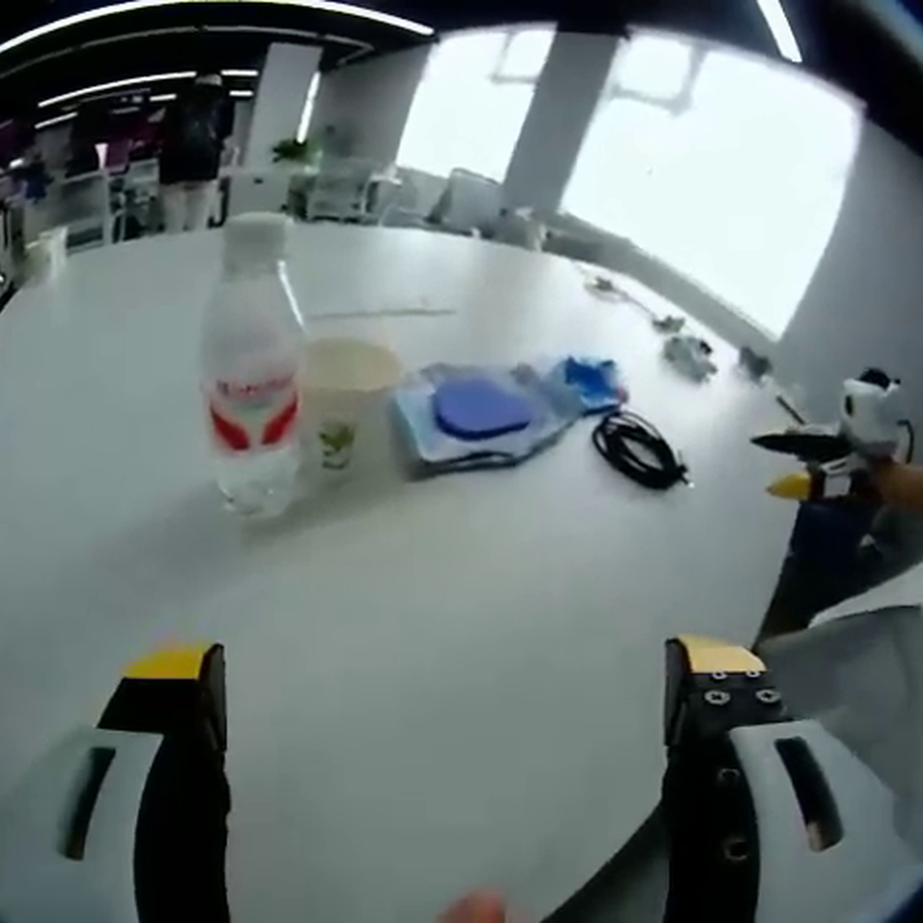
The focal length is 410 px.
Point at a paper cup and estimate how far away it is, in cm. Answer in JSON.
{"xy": [350, 375], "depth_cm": 24.2}
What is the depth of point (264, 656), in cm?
18.4
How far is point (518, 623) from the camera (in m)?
0.237
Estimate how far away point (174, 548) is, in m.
0.210
